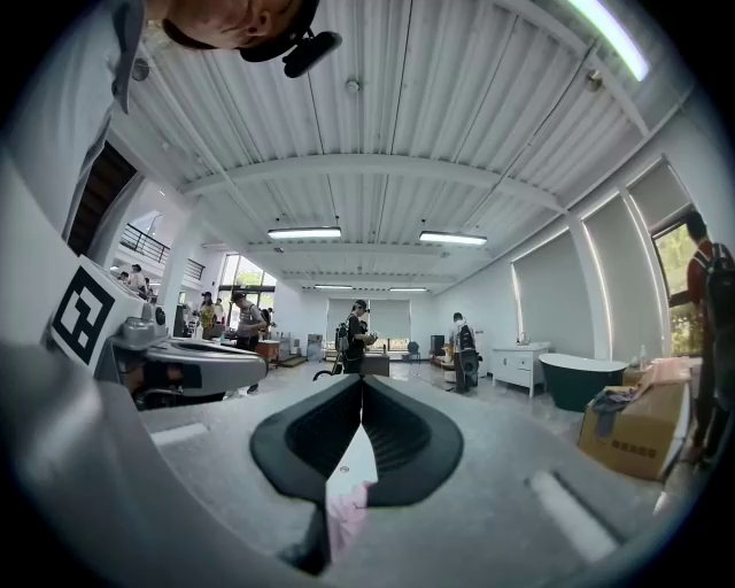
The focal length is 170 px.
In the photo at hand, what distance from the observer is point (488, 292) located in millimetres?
3723

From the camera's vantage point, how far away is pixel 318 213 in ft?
8.27

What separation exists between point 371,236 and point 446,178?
1746 millimetres

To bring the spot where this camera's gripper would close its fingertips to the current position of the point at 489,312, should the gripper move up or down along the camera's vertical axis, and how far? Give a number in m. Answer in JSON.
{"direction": "down", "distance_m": 0.503}

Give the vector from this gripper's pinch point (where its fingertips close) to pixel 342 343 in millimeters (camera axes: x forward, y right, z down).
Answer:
(2271, -287, 710)

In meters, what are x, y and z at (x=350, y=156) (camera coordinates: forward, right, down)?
(1.526, -0.131, -1.375)

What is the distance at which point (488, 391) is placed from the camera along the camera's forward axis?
8.089 feet

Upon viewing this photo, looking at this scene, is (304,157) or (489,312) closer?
(304,157)

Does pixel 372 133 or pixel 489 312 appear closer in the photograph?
pixel 372 133

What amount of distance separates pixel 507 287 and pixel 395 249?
2.60 meters

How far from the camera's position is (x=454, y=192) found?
197.6cm

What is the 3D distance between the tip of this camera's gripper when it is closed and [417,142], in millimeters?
2055

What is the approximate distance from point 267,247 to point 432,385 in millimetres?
4564

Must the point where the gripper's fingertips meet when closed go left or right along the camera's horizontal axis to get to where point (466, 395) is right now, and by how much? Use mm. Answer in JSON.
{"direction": "right", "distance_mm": 1781}

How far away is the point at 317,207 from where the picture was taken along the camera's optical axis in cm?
238.5

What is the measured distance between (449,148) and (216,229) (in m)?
3.54

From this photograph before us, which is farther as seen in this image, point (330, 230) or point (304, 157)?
point (330, 230)

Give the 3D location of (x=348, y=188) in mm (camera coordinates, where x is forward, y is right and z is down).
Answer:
(2047, -194, -1307)

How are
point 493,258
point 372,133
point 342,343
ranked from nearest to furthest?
point 372,133, point 342,343, point 493,258

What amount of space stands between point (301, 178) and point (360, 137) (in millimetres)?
889

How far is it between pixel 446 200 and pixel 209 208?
3613 mm

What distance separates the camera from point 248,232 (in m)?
2.91

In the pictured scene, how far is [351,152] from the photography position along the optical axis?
153.2 centimetres

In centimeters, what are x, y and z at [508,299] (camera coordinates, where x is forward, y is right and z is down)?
(308.5, 310.4, 19.6)

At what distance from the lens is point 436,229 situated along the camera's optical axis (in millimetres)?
2818

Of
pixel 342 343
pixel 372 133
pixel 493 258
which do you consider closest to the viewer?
pixel 372 133

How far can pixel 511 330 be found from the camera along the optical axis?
291.1cm
